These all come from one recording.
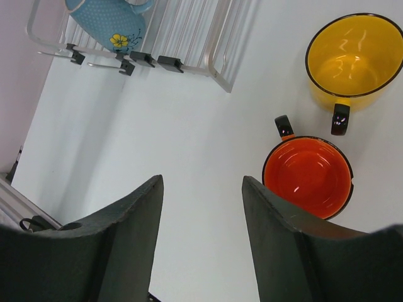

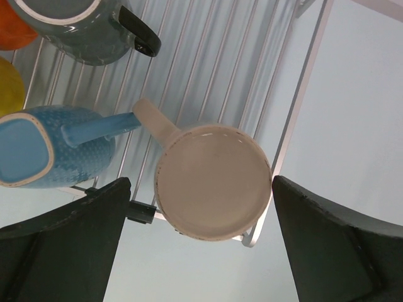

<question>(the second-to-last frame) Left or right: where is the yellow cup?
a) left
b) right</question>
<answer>b)</answer>
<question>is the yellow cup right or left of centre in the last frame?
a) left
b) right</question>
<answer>a)</answer>
